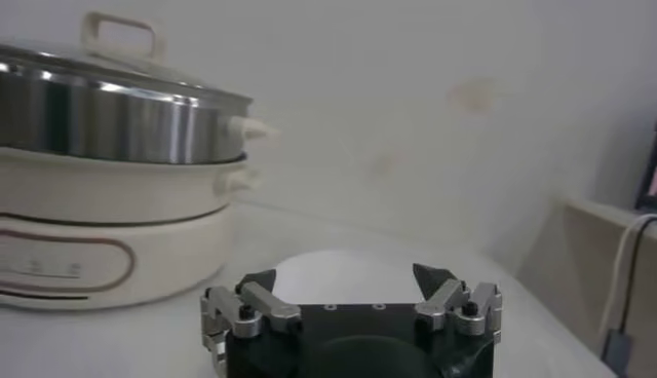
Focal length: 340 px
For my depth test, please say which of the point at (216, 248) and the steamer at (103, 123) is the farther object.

The point at (216, 248).

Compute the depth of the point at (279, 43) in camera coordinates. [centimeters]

About 71.0 cm.

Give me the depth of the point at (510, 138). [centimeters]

About 73.0 cm.

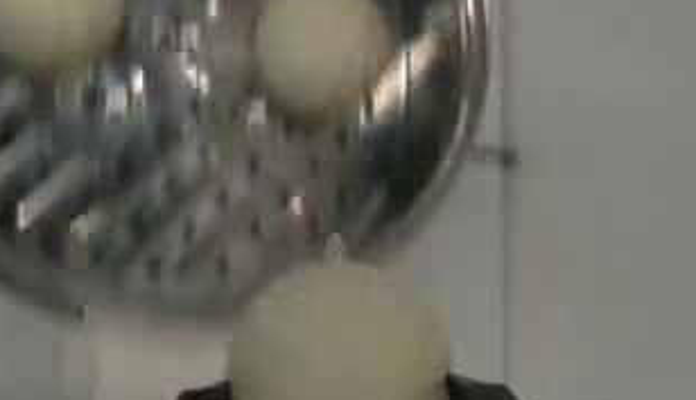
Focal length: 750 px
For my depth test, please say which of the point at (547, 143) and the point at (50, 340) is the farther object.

The point at (547, 143).

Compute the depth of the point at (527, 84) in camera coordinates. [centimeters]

About 67.1 cm.

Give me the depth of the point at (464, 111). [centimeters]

About 36.9 cm.

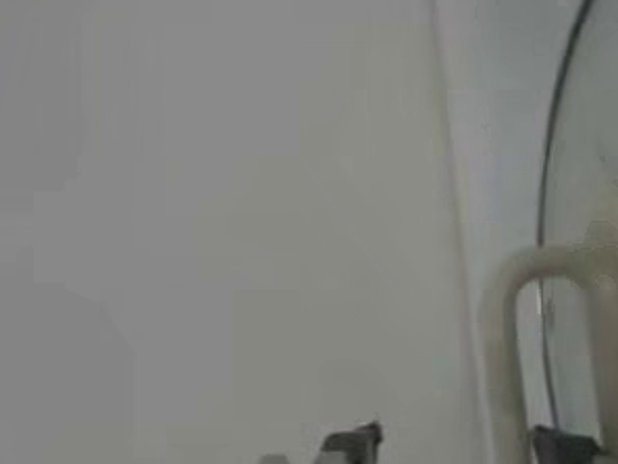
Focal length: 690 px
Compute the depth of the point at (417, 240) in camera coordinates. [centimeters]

About 53.5 cm.

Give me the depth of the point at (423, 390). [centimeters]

About 52.6 cm.

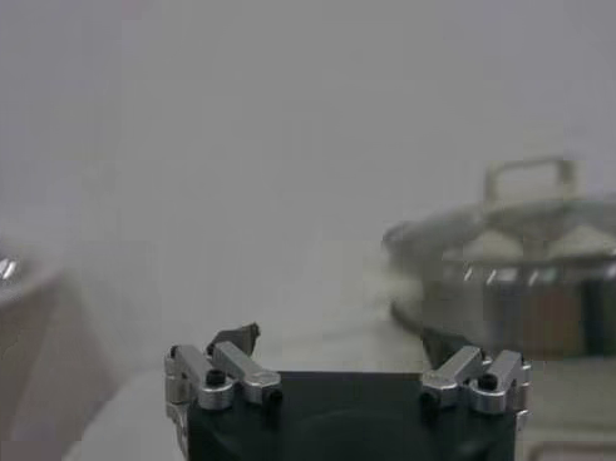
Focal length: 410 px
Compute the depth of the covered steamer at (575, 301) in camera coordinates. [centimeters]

About 27.4 cm.

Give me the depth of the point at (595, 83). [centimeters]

About 70.8 cm.

